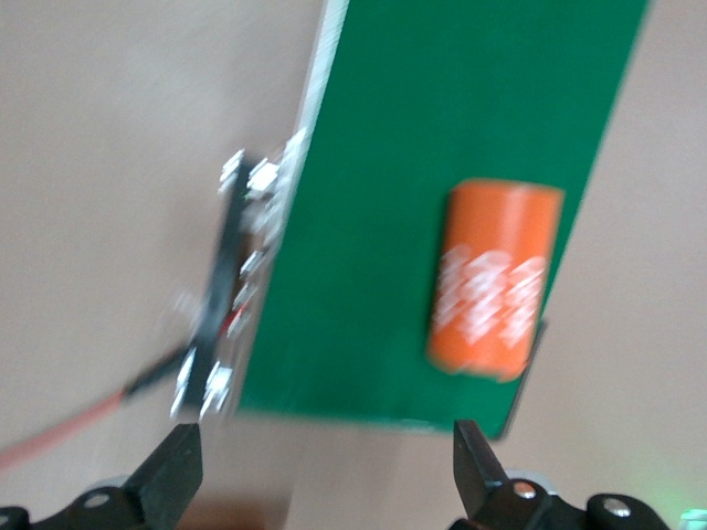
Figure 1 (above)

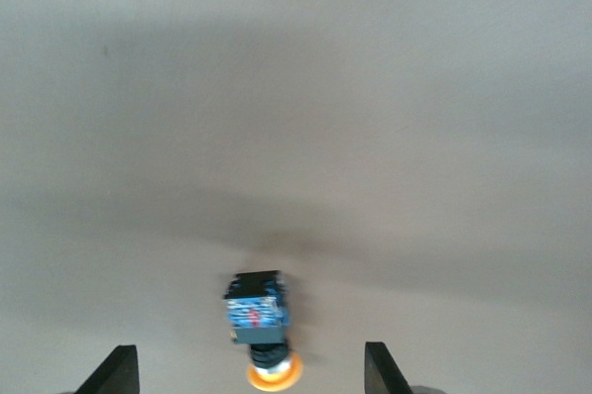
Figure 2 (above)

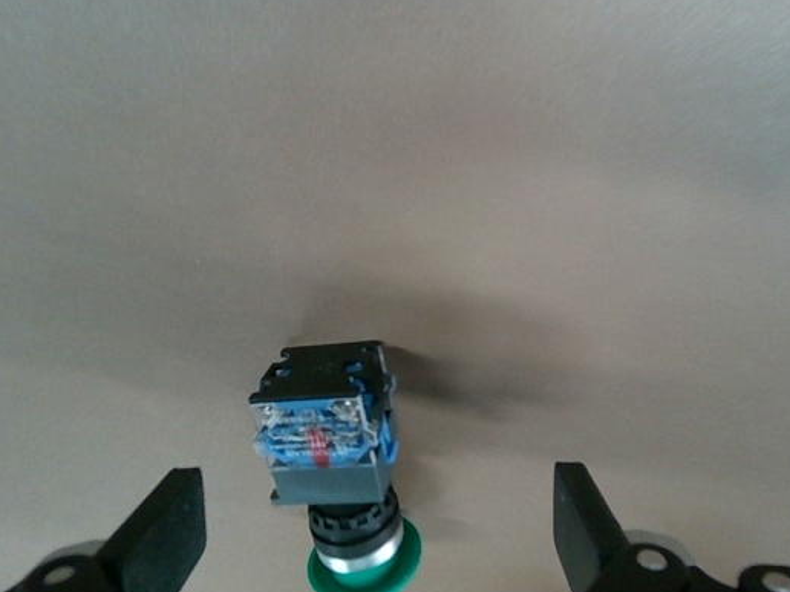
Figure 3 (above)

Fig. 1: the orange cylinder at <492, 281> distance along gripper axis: 3.5 cm.
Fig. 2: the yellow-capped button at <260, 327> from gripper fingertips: 8.4 cm.
